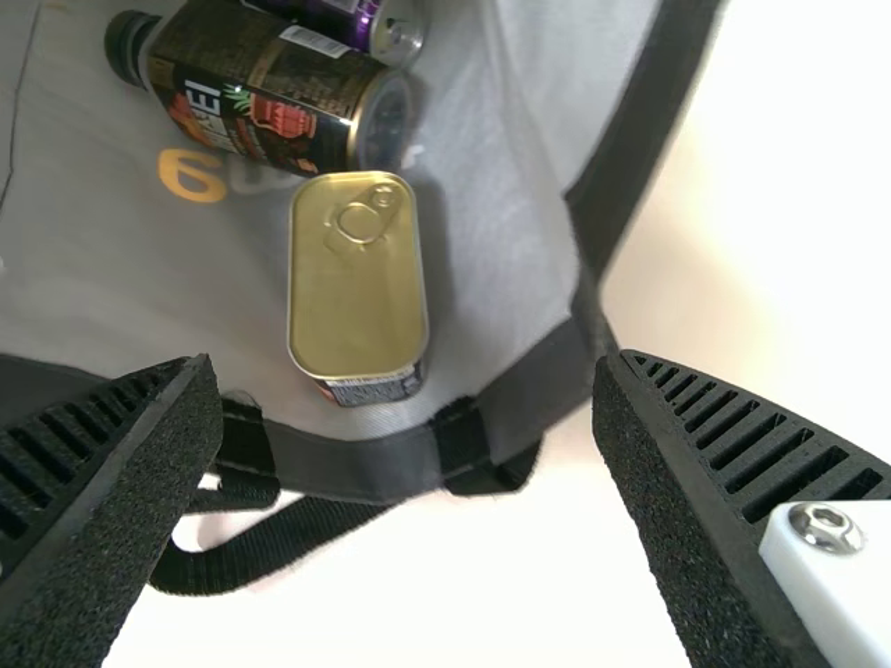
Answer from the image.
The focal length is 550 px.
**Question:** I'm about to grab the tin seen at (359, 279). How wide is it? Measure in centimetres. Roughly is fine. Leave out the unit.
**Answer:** 6

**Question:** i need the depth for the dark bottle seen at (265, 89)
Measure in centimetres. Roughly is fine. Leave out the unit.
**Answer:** 26

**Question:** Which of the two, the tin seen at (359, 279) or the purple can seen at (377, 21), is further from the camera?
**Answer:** purple can

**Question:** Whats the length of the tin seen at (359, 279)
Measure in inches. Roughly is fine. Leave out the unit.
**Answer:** 4

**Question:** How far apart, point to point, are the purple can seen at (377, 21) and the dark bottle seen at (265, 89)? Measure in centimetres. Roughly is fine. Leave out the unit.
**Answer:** 7

